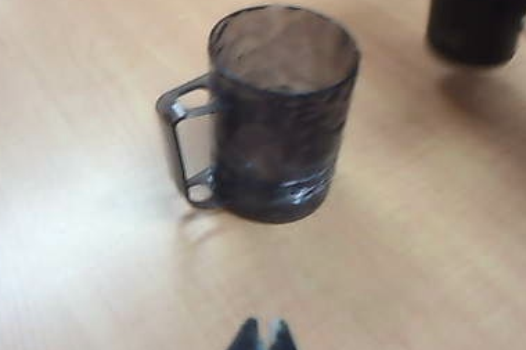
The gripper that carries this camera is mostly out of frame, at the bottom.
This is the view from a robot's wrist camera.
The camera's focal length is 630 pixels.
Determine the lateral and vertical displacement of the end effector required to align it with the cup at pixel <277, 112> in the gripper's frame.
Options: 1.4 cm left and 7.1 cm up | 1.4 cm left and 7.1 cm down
1.4 cm left and 7.1 cm down
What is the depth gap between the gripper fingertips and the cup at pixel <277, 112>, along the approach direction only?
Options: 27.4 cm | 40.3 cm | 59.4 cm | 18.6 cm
18.6 cm
